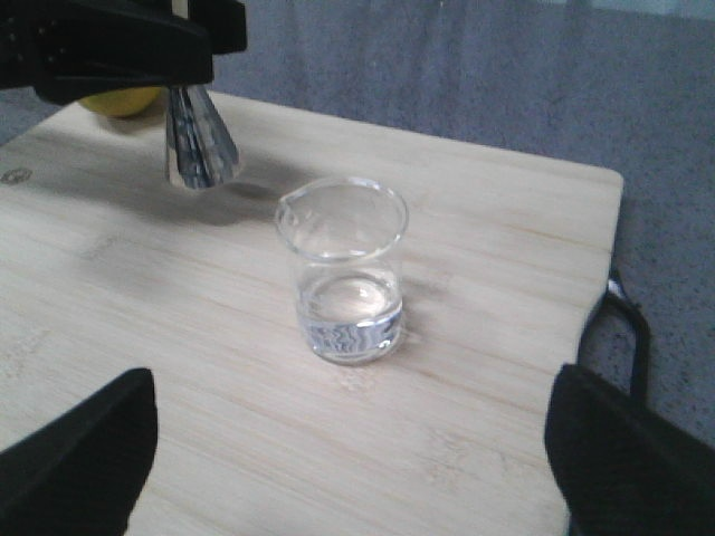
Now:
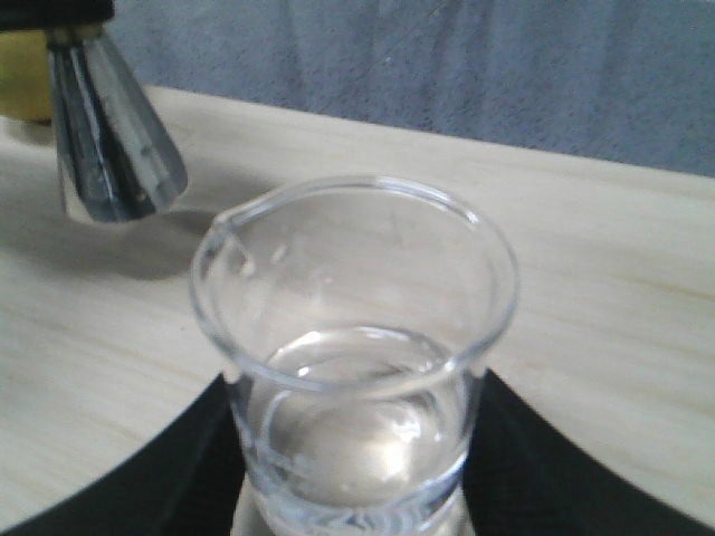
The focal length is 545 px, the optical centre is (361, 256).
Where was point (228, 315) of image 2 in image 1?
[269, 245]
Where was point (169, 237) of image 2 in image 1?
[226, 199]
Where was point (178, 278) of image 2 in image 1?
[235, 225]
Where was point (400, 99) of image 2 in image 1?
[382, 99]
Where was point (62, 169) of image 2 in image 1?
[169, 157]
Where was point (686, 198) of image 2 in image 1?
[560, 177]
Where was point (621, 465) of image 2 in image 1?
[482, 317]
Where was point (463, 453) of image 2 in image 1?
[399, 305]
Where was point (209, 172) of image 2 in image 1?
[246, 156]
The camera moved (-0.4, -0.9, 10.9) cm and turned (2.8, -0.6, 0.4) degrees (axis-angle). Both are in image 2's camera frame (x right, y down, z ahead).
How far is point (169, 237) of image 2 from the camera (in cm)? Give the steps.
Match in image 1: (226, 199)
Lens distortion: small
Corrected for the turn = (226, 199) rotated by (-2.8, 0.6, -0.4) degrees = (232, 227)
Parallax in x = 232 - 169 = 63 px
Pixels from centre = 232 - 361 = -129 px
Depth = (focal length × move right - pixels from centre × move ahead) / parallax = (545 × (-0.4) - (-129) × 10.9) / 63 = (-218 - (-1406.1)) / 63 = 1188.1 / 63 = 18.9 cm
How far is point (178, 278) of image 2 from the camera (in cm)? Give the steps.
Match in image 1: (235, 225)
Lens distortion: small
Corrected for the turn = (235, 225) rotated by (-2.8, 0.6, -0.4) degrees = (241, 253)
Parallax in x = 241 - 178 = 63 px
Pixels from centre = 241 - 361 = -120 px
Depth = (focal length × move right - pixels from centre × move ahead) / parallax = (545 × (-0.4) - (-120) × 10.9) / 63 = (-218 - (-1308)) / 63 = 1090 / 63 = 17.3 cm
